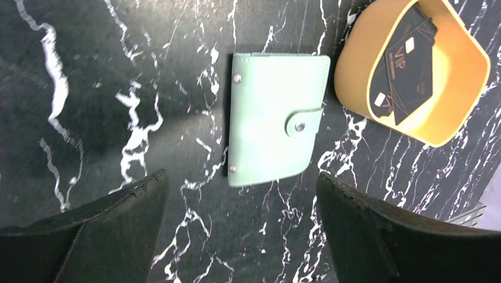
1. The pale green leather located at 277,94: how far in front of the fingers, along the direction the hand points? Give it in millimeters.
69 mm forward.
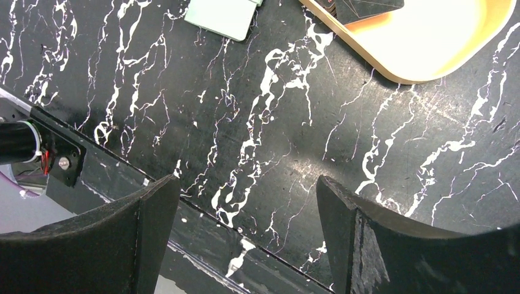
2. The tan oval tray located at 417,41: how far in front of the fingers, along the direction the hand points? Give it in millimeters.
146 mm forward.
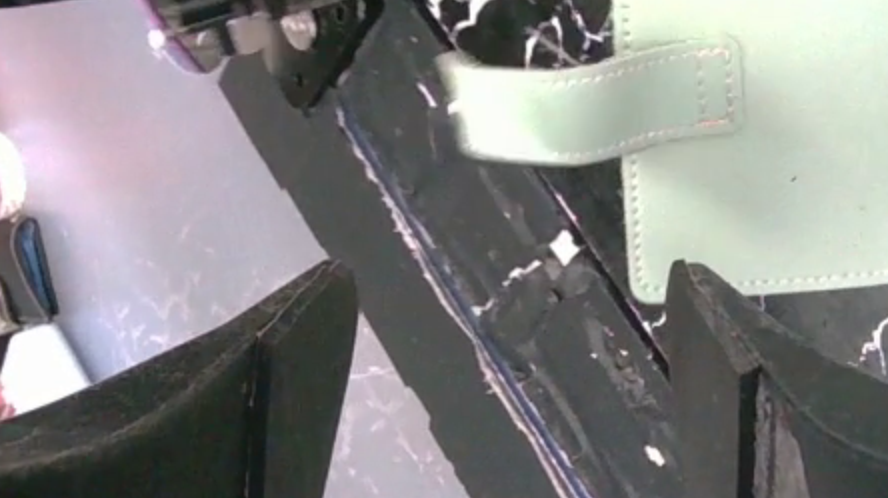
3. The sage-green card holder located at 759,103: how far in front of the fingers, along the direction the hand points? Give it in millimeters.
63 mm forward.
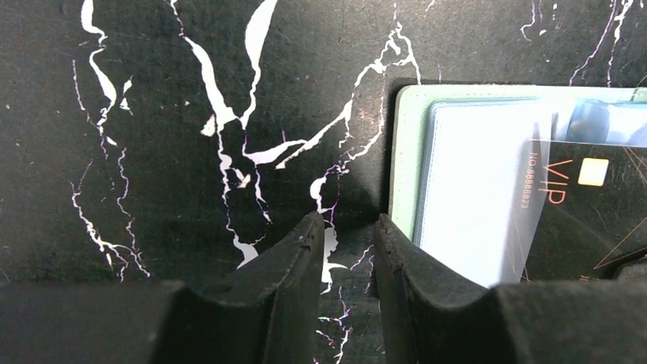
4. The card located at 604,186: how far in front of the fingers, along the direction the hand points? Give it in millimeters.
12 mm forward.
